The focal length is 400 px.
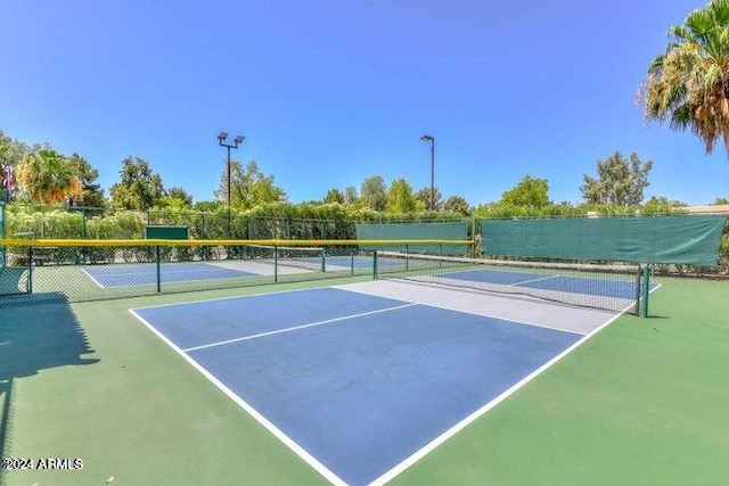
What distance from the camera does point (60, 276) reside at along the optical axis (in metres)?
12.9

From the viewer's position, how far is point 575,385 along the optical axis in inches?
161

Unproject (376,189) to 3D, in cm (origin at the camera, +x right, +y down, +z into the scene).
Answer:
(216, -966, 7288)

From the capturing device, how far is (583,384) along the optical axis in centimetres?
413

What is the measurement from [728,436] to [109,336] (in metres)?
7.11

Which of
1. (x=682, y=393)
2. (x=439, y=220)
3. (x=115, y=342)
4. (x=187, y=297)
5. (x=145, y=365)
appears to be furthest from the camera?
(x=439, y=220)

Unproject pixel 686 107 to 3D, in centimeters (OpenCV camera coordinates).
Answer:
(869, -366, 1091)

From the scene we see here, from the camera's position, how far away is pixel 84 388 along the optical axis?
13.0 feet

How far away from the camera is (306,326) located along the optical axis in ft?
21.3

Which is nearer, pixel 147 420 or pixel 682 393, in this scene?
pixel 147 420

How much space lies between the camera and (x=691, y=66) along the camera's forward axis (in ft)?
34.3

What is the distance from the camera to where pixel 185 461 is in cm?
273

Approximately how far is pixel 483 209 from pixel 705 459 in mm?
49595

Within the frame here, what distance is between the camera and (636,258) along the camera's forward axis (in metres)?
14.0

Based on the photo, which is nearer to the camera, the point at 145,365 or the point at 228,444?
the point at 228,444

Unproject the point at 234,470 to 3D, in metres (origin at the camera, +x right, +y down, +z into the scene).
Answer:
(-0.85, 1.48, 2.63)

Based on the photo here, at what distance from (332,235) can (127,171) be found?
117 feet

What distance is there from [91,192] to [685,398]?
60645 millimetres

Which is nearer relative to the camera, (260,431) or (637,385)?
(260,431)

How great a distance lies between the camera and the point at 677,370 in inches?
181

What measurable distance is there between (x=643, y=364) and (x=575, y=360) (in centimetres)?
75

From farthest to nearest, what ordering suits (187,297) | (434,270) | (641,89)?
(434,270) → (641,89) → (187,297)

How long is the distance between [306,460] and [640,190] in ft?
209
